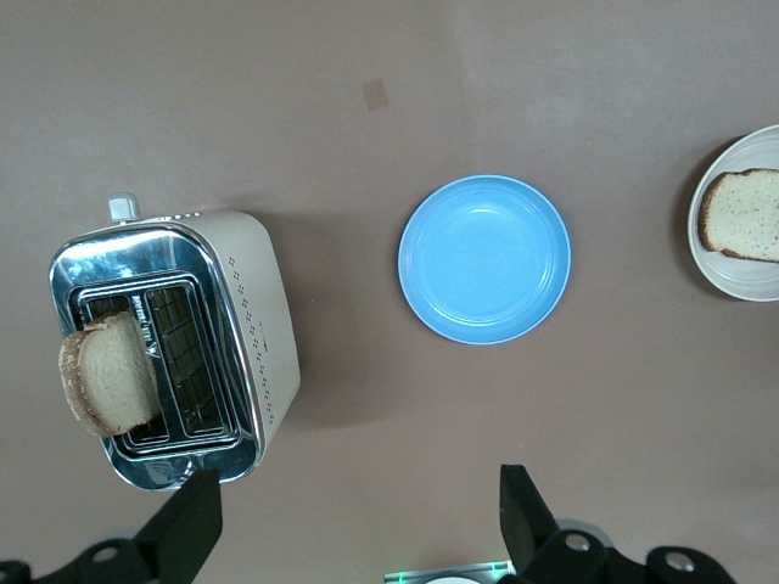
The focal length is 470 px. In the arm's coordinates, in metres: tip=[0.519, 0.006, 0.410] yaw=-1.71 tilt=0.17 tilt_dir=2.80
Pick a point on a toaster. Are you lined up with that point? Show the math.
Toaster: pixel (196, 276)
Going straight down, the gripper lands at: (396, 262)
Offset right in the picture ≈ -0.162 m
Offset up in the picture ≈ 0.023 m, after correcting for the viewing angle (in raw pixels, the point is below the landing spot)
Picture right, in the arm's axes = (cos(yaw), sin(yaw)) = (cos(-1.71), sin(-1.71)) = (-0.139, -0.990)
Picture up, in the arm's axes = (-sin(yaw), cos(yaw)) = (0.990, -0.139)
Move = offset right * picture right + offset up * picture up = -0.162 * (-0.139, -0.990) + 0.023 * (0.990, -0.139) = (0.045, 0.157) m
Target = tip + move = (0.519, 0.006) + (0.045, 0.157) = (0.564, 0.163) m
Length of the move = sqrt(0.045^2 + 0.157^2) = 0.163 m
Lined up (within 0.02 m)? 0.163 >= 0.02, so no
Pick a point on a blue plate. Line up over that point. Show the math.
Blue plate: pixel (485, 246)
Going straight down, the gripper lands at: (396, 262)
Offset right in the picture ≈ 0.105 m
Offset up in the picture ≈ 0.020 m
Picture right, in the arm's axes = (cos(yaw), sin(yaw)) = (cos(-1.71), sin(-1.71)) = (-0.139, -0.990)
Picture up, in the arm's axes = (-sin(yaw), cos(yaw)) = (0.990, -0.139)
Move = offset right * picture right + offset up * picture up = 0.105 * (-0.139, -0.990) + 0.020 * (0.990, -0.139) = (0.005, -0.107) m
Target = tip + move = (0.519, 0.006) + (0.005, -0.107) = (0.524, -0.101) m
Length of the move = sqrt(0.005^2 + (-0.107)^2) = 0.107 m
Lined up before moving (within 0.02 m)? 0.107 >= 0.02, so no
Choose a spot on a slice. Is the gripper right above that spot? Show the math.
Slice: pixel (110, 380)
Going straight down, the gripper lands at: (396, 262)
Offset right in the picture ≈ -0.235 m
Offset up in the picture ≈ -0.059 m
Picture right, in the arm's axes = (cos(yaw), sin(yaw)) = (cos(-1.71), sin(-1.71)) = (-0.139, -0.990)
Picture up, in the arm's axes = (-sin(yaw), cos(yaw)) = (0.990, -0.139)
Move = offset right * picture right + offset up * picture up = -0.235 * (-0.139, -0.990) + (-0.059) * (0.990, -0.139) = (-0.026, 0.241) m
Target = tip + move = (0.519, 0.006) + (-0.026, 0.241) = (0.493, 0.247) m
Length of the move = sqrt((-0.026)^2 + 0.241^2) = 0.242 m
Lined up (within 0.02 m)? 0.242 >= 0.02, so no
